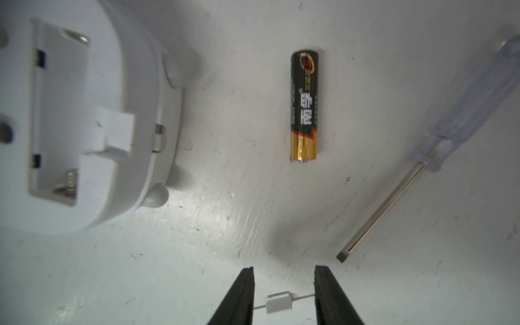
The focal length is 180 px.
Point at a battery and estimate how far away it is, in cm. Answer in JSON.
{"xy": [304, 107], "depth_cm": 9.2}
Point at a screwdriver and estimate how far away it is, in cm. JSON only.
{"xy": [421, 168], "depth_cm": 10.7}
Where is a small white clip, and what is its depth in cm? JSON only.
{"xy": [276, 305], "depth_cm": 12.0}
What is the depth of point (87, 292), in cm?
11.7
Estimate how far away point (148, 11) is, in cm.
9.1
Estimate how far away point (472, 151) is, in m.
0.107
